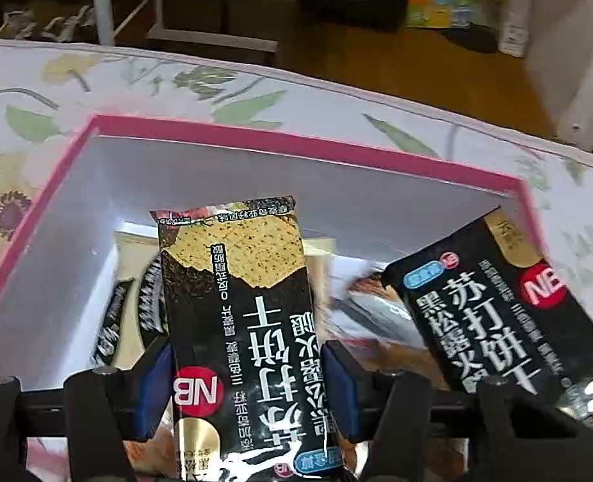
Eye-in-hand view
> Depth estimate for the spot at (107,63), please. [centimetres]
~50.5 cm
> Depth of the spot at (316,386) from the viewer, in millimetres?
~144 mm
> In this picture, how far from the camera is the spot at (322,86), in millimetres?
~512 mm
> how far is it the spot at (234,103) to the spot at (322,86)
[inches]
~4.1 in
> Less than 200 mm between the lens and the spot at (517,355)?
yes
